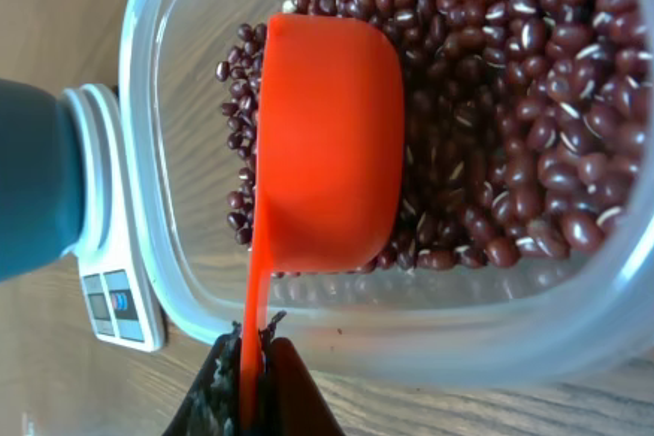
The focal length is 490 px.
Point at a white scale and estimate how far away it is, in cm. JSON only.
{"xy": [115, 284], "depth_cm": 37.7}
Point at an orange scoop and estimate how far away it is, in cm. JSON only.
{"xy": [332, 82], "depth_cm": 10.0}
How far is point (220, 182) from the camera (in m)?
0.273
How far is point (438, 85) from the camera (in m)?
0.129
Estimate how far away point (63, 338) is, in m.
0.672
